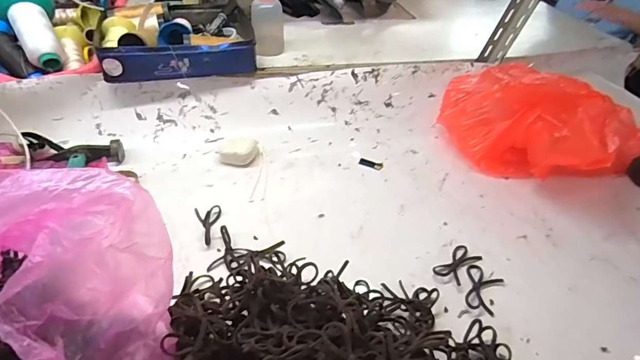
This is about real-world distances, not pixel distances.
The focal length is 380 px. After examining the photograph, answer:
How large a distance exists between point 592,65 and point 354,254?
74.1 centimetres

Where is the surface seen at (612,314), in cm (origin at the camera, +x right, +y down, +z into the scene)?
(35.0, 16.1, 46.0)

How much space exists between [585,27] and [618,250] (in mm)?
789

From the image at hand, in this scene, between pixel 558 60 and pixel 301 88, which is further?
pixel 558 60

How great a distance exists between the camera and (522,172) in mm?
646

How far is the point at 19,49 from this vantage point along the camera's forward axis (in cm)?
63.1

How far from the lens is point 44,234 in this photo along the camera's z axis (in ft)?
0.99

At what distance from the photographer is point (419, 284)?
1.570ft

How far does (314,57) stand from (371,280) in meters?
0.45

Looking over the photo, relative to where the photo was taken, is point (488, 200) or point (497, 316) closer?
point (497, 316)

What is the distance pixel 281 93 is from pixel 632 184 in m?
0.63

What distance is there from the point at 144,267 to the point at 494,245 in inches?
17.39

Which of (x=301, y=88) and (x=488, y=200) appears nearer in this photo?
(x=488, y=200)

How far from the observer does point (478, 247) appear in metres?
0.53

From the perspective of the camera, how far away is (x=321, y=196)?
591 millimetres

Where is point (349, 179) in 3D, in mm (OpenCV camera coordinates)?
(48, 0, 625)

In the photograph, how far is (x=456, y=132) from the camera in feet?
2.22

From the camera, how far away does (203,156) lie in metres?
0.65

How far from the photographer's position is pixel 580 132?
1.740ft

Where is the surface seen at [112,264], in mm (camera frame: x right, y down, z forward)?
(-170, 69, 315)

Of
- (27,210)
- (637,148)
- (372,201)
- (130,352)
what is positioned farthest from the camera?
(637,148)

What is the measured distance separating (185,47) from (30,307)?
458 millimetres

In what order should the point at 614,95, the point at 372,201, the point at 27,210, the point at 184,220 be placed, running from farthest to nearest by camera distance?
the point at 614,95, the point at 372,201, the point at 184,220, the point at 27,210
